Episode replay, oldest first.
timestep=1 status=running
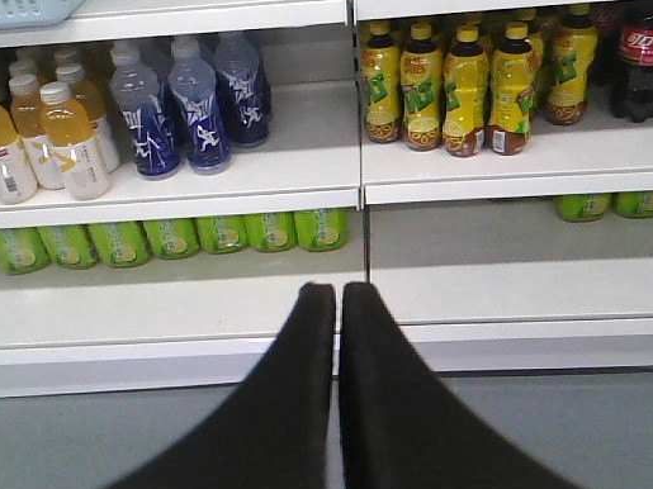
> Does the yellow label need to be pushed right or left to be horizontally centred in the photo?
left
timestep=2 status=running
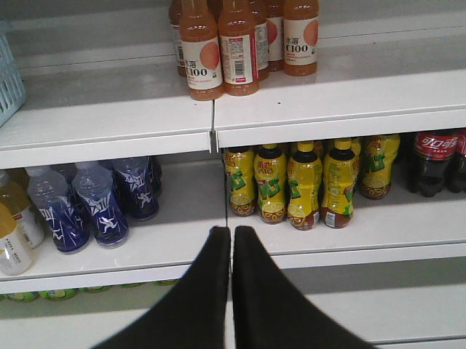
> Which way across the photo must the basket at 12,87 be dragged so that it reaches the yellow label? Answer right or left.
right
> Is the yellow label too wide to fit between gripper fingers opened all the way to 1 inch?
yep
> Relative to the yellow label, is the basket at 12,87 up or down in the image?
up
